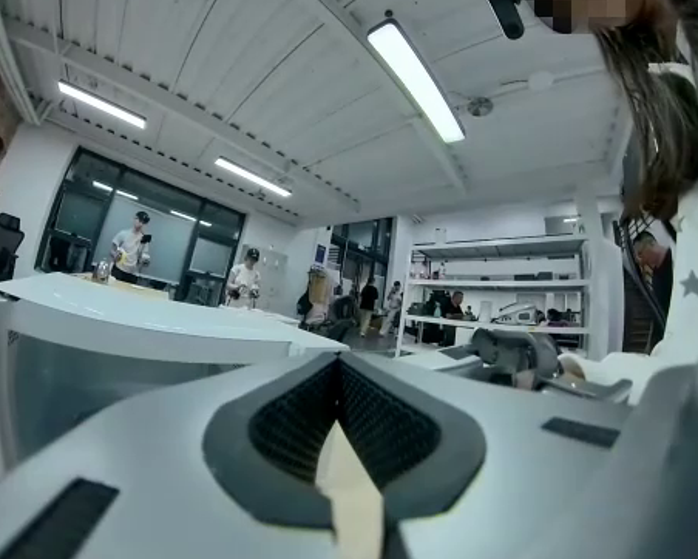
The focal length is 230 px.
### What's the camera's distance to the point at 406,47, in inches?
39.5 inches

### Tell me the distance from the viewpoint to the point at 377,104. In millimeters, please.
1875 millimeters

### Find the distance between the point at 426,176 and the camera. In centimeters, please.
303.6 centimeters

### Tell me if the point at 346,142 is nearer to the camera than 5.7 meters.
Yes

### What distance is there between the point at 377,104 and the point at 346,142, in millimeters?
741 millimeters

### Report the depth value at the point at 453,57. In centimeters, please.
124.8 centimeters

